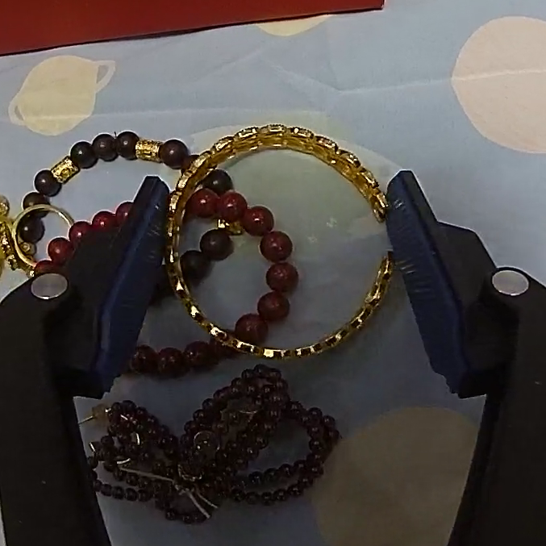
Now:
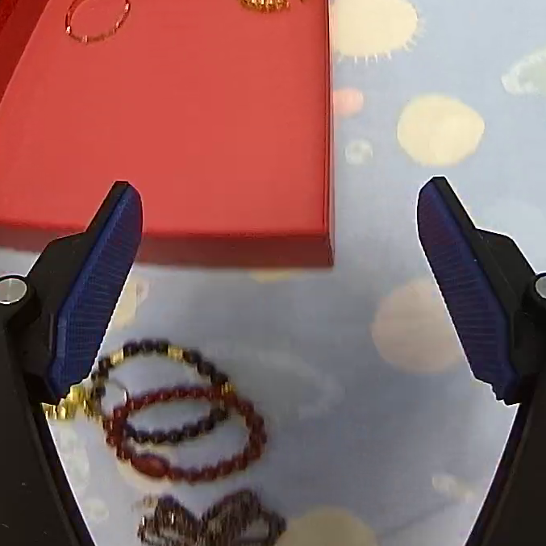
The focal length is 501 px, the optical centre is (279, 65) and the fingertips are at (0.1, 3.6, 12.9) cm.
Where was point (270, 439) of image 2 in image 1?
[302, 280]
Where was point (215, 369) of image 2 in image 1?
[211, 167]
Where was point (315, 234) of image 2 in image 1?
out of view
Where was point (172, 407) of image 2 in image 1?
[141, 238]
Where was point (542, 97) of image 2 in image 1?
out of view
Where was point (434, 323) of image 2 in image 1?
[539, 77]
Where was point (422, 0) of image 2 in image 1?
out of view
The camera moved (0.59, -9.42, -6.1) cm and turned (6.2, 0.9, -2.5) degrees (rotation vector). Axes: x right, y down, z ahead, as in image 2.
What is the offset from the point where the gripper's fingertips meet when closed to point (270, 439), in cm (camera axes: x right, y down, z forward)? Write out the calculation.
Same point in image 1: (302, 280)
Lens distortion: too large to triangulate
Depth ≈ 17.0 cm
Right of the camera ≈ -0.4 cm
Down from the camera ≈ 16.0 cm
Offset = (right, down, depth) - fingertips = (-0.4, 16.0, 17.0) - (0.1, 3.6, 12.9) = (-0.5, 12.4, 4.1) cm
Is that point where the fingertips would close? no
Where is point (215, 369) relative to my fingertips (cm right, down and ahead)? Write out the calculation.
Same point in image 1: (211, 167)
Lens distortion: too large to triangulate
Depth ≈ 19.4 cm
Right of the camera ≈ -2.9 cm
Down from the camera ≈ 13.7 cm
Offset = (right, down, depth) - fingertips = (-2.9, 13.7, 19.4) - (0.1, 3.6, 12.9) = (-3.0, 10.1, 6.5) cm
Is that point where the fingertips would close? no
